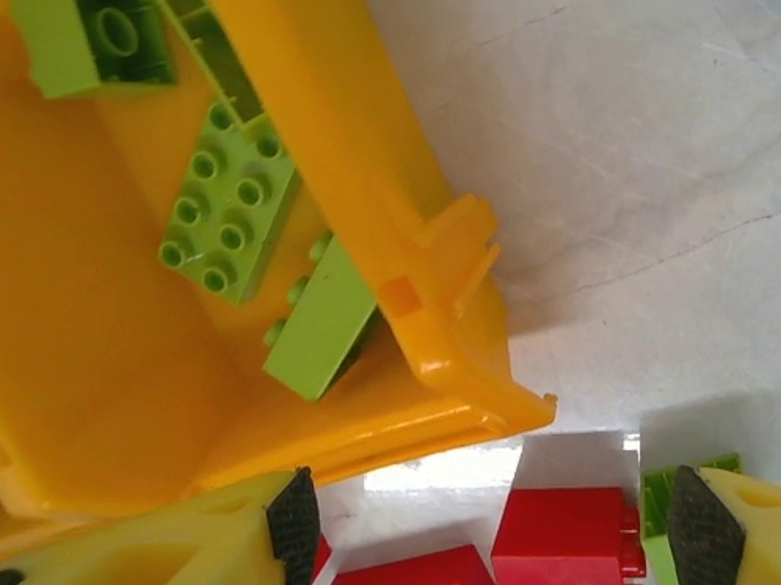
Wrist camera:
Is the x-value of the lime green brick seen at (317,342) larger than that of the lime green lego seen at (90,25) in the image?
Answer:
yes
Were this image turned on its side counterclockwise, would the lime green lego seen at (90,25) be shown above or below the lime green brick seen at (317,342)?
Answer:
below
